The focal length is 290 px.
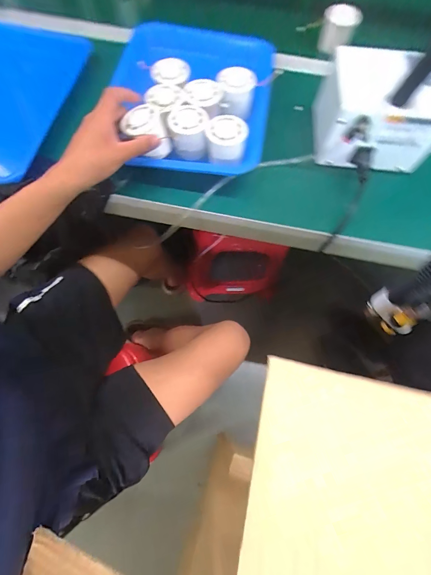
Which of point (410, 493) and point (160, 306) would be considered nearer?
point (410, 493)

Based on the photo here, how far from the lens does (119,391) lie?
1.836 feet

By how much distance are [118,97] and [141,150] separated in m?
0.074

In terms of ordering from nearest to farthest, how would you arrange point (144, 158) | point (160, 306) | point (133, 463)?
point (144, 158) → point (133, 463) → point (160, 306)

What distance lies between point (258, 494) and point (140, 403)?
381mm

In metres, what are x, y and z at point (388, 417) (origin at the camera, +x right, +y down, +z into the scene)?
(0.144, 0.108, 0.240)

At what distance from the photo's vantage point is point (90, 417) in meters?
0.500

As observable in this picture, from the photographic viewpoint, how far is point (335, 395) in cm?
24.4

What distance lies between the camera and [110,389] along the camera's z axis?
56.2cm

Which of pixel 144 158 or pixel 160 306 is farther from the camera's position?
pixel 160 306

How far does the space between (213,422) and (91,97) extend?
3.222 feet

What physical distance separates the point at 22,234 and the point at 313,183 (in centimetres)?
45.0

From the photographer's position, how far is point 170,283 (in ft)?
3.769

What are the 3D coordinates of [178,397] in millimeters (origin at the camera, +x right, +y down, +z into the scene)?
(-71, 212, 557)

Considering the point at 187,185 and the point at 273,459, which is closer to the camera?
the point at 273,459

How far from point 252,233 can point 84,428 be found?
0.423m

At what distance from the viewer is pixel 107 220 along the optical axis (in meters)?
0.513

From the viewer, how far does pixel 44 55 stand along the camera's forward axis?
0.573m

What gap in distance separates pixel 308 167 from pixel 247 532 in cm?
47.4

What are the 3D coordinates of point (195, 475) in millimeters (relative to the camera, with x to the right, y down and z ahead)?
(-66, 616, 942)

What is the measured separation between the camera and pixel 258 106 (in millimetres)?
451

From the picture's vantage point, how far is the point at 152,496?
914 millimetres

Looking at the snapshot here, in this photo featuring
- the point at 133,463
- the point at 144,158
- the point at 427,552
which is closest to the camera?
the point at 427,552
